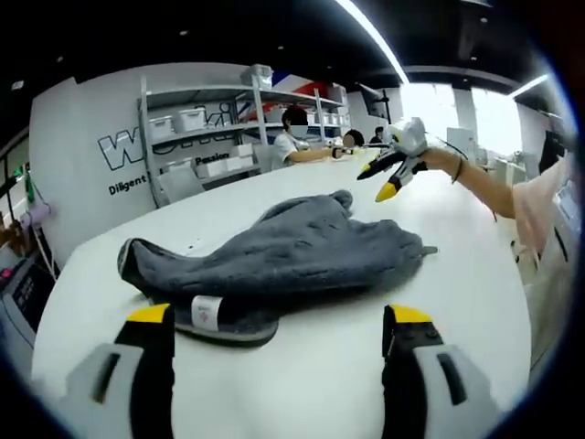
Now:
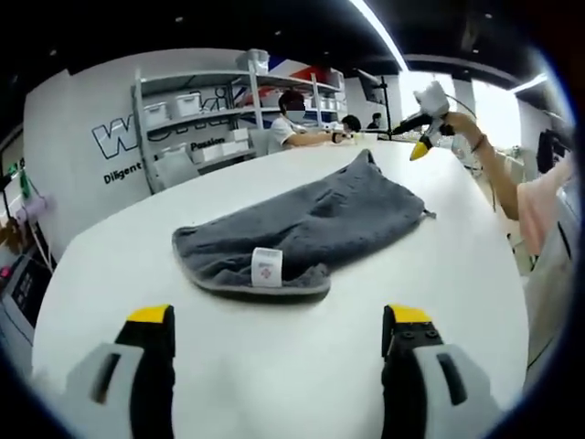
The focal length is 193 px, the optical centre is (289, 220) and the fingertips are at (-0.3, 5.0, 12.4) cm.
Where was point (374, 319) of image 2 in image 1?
[372, 334]
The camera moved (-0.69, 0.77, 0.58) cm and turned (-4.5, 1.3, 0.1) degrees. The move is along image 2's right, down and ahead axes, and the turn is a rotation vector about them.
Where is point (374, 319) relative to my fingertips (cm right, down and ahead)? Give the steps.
Same point in image 1: (372, 334)
Lens distortion: too large to triangulate
Depth ≈ 15.2 cm
Right of the camera ≈ 8.0 cm
Down from the camera ≈ 9.3 cm
Offset = (right, down, depth) − fingertips = (8.0, 9.3, 15.2) − (-0.3, 5.0, 12.4) = (8.3, 4.3, 2.8) cm
If I closed now, would that point be between the fingertips? no
